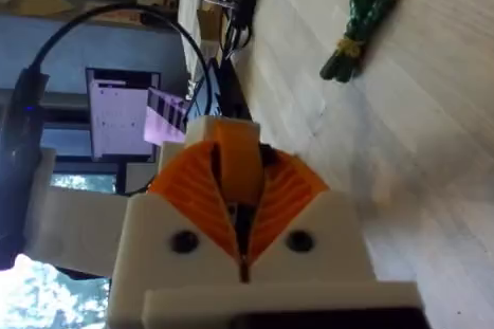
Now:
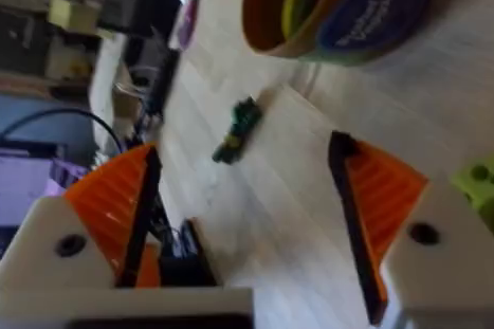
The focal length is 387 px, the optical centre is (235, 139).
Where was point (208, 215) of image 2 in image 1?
[315, 149]
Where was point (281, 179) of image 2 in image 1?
[433, 96]
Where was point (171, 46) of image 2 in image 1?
out of view
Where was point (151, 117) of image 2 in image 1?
[239, 31]
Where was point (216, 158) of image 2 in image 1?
[326, 74]
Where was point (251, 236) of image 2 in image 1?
[377, 177]
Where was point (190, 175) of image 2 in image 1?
[288, 96]
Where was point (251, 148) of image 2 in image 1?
[378, 55]
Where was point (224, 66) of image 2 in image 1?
out of view
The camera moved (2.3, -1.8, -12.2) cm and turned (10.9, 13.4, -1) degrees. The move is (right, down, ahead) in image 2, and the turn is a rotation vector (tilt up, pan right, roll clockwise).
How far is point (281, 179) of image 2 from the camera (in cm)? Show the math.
Same point in image 1: (433, 96)
Lens distortion: small
Without the rotation = (433, 96) rotated by (-10.9, -13.4, 1) degrees = (329, 173)
Shift in x = 329 − 281 = 48 px
Pixels from centre = 329 − 235 = 94 px
Depth = (focal length × move right − pixels from centre × move ahead) ÷ shift = (387 × 2.3 − 94 × (-12.2)) ÷ 48 = (890.1 − (-1146.8)) ÷ 48 = 2036.9 ÷ 48 = 42.4 cm
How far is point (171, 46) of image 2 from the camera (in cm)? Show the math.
Same point in image 1: out of view, so can't triangulate
Depth ≈ 85.7 cm
